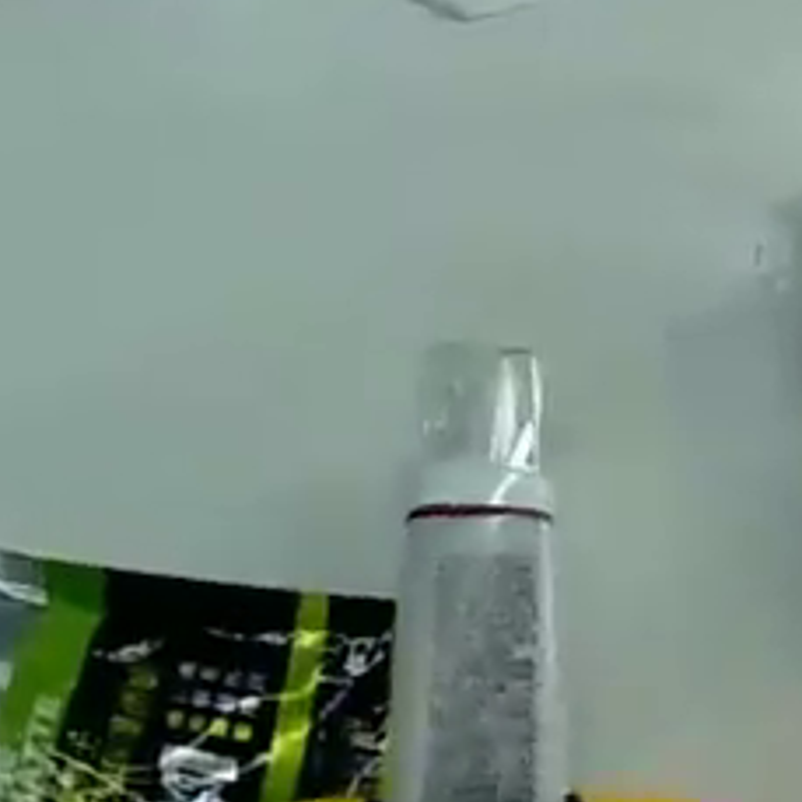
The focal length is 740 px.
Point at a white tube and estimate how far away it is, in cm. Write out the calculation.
Position in the image: (478, 733)
Opposite edges: (393, 672), (558, 672)
Size in pixels = 558 − 393 = 165 px
Physical size ≈ 2.6 cm
Distance from the camera = focal length × physical size / size in pixels = 740 × 2.6 / 165 = 11.7 cm
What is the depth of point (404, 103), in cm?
25.7
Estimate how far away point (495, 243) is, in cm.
20.8
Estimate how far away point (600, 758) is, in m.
0.131
